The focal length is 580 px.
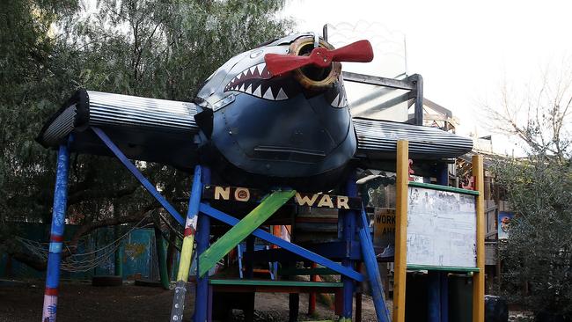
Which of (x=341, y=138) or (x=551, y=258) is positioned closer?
(x=341, y=138)

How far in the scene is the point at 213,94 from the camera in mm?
6211

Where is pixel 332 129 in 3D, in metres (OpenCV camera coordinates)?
(0.47, -0.32, 5.91)

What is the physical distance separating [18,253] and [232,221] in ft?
19.3

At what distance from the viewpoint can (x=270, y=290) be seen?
6.41 m

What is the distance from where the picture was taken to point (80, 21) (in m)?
10.1

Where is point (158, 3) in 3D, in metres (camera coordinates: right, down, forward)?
(-2.15, -2.66, 9.85)

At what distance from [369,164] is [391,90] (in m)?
1.30

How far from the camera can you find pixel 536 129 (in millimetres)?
10875

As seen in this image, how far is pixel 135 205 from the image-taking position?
11508mm

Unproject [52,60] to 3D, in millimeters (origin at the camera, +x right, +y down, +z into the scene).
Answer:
(-3944, -1701, 9820)

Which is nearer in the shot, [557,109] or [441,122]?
[557,109]

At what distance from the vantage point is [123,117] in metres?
5.76

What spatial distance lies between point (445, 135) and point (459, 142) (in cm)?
19

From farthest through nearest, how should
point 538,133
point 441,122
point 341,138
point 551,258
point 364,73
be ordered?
1. point 441,122
2. point 538,133
3. point 551,258
4. point 364,73
5. point 341,138

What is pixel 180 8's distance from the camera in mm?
9633

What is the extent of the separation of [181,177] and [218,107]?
446 cm

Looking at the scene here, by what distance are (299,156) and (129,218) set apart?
5325mm

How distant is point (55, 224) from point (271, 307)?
21.3ft

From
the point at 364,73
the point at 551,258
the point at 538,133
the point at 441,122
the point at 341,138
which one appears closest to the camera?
the point at 341,138

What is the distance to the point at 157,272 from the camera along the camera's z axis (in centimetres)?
1886

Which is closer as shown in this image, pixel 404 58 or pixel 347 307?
pixel 347 307

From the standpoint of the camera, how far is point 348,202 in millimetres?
6715
